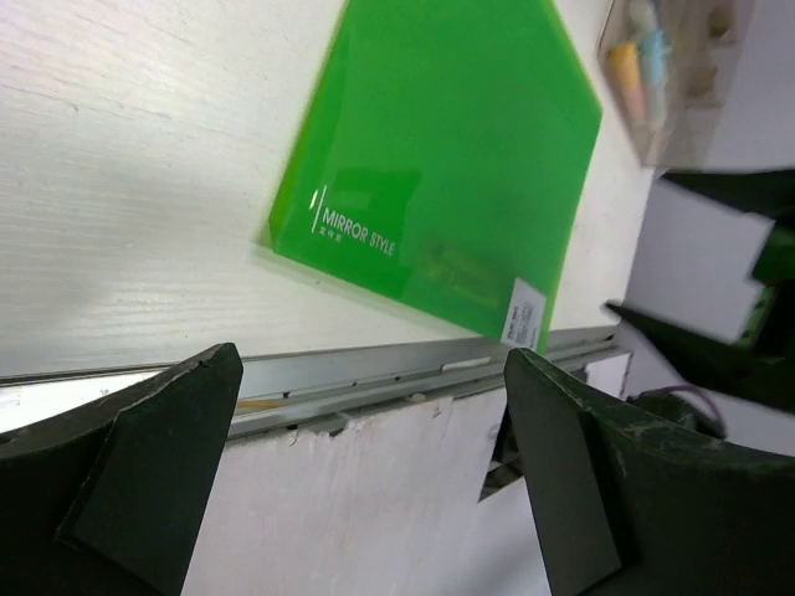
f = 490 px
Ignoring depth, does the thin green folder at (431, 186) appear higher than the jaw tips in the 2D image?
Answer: yes
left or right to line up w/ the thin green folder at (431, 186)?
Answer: right
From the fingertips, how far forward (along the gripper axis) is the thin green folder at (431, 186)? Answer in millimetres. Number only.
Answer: 157
